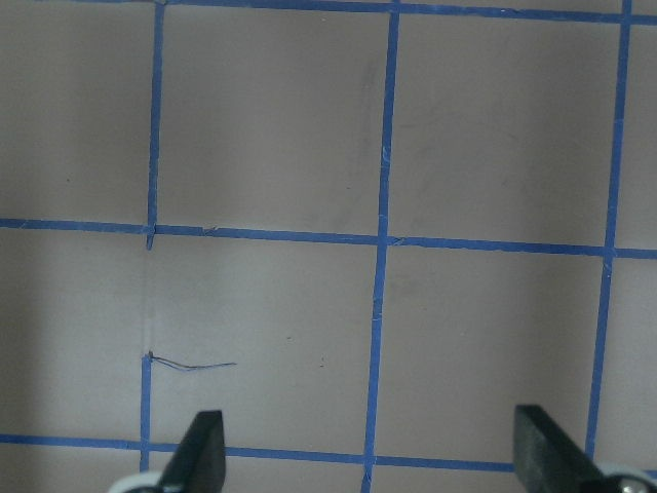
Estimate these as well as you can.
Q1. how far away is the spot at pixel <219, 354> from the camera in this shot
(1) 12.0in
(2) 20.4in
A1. (2) 20.4in

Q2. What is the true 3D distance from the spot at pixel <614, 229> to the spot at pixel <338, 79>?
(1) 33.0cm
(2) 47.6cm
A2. (1) 33.0cm

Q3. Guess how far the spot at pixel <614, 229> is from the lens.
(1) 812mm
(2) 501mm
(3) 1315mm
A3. (2) 501mm

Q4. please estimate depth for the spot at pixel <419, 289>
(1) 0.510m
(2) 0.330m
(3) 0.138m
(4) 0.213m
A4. (1) 0.510m

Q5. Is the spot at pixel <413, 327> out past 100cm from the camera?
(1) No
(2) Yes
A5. (1) No

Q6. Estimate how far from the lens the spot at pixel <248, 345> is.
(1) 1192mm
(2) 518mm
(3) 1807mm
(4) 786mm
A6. (2) 518mm

